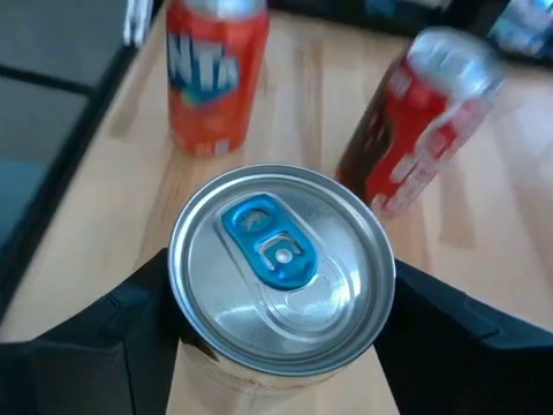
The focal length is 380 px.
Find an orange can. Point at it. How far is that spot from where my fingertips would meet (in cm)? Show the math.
Where the fingertips would meet: pixel (283, 266), depth: about 10.9 cm
Orange can: pixel (214, 75), depth: about 23.5 cm
Ahead = object depth - fingertip depth = 23.5 - 10.9 = 12.6 cm
Right of the fingertips: about -3.1 cm
Down from the fingertips: about -9.8 cm
Total distance = sqrt(ahead^2 + right^2 + down^2) = sqrt(12.6^2 + (-3.1)^2 + (-9.8)^2) = 16.3 cm
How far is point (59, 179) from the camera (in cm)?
27.4
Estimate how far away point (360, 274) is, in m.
0.086
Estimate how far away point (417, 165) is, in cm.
23.8
